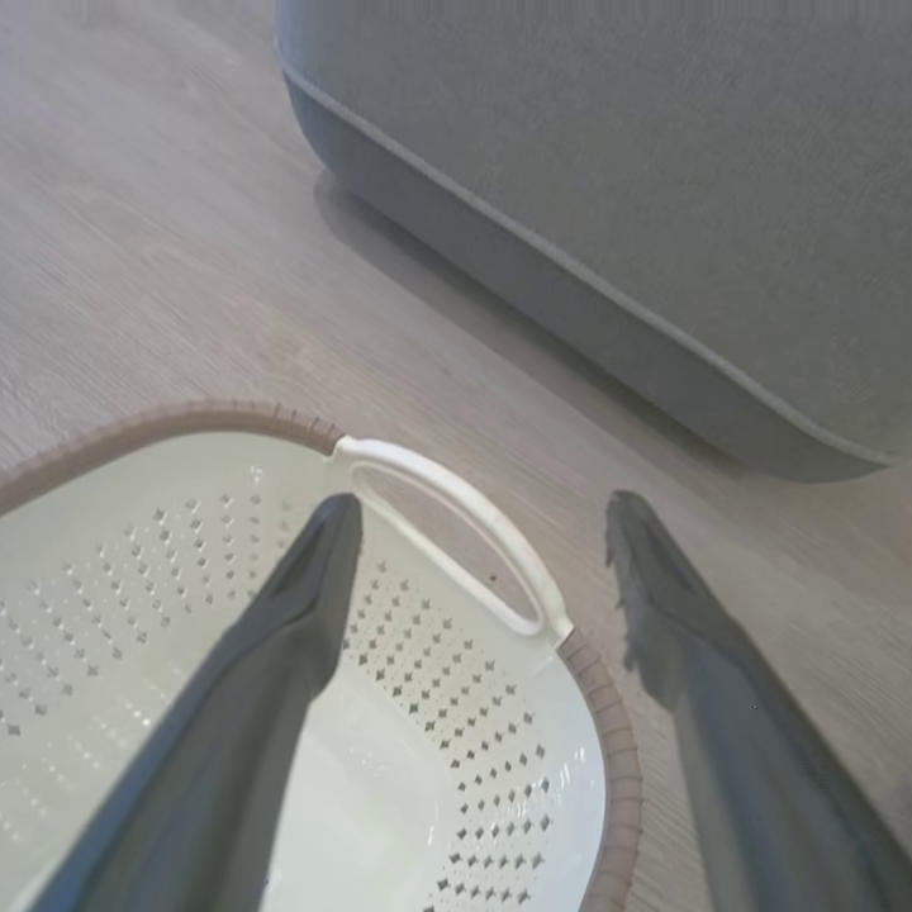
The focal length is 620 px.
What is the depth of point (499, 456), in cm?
47.9
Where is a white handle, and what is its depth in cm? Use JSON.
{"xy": [384, 457], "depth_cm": 24.4}
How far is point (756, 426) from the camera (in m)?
0.452
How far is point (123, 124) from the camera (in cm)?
56.6
